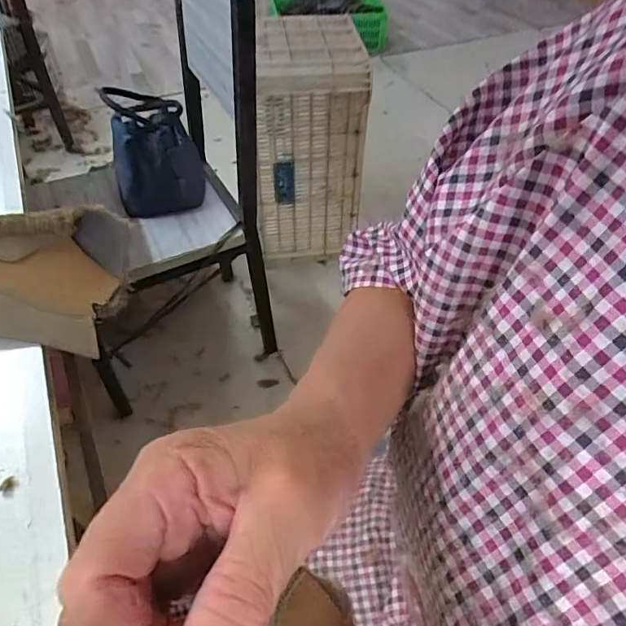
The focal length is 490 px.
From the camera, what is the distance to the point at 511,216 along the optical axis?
0.789ft

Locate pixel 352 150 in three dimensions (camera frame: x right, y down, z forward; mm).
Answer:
(105, -427, 1295)

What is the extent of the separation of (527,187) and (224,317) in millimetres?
1122

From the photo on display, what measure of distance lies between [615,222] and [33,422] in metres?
0.391

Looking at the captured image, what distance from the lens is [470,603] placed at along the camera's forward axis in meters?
0.224

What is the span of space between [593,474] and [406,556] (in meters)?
0.140

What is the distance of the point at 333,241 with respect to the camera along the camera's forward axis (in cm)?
146.3

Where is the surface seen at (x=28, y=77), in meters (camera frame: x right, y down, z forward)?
(-0.990, -0.820, 1.725)

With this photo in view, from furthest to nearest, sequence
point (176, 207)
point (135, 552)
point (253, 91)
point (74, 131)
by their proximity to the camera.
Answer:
point (74, 131)
point (176, 207)
point (253, 91)
point (135, 552)

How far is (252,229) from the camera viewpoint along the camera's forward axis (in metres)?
0.993

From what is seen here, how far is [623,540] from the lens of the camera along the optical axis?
18.9 cm

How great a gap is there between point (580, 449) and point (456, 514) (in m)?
0.068

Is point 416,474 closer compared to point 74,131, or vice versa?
point 416,474

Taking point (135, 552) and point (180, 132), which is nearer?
point (135, 552)

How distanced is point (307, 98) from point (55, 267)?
87.2 centimetres

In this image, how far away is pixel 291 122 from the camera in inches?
47.67

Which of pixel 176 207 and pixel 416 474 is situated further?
pixel 176 207

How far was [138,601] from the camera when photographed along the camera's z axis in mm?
141

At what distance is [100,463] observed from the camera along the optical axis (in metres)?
1.030

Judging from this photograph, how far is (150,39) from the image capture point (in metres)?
2.275

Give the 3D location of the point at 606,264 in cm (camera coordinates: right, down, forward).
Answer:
(11.6, -1.9, 19.4)

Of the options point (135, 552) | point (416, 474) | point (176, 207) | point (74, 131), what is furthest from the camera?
point (74, 131)

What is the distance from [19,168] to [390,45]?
227.1 centimetres
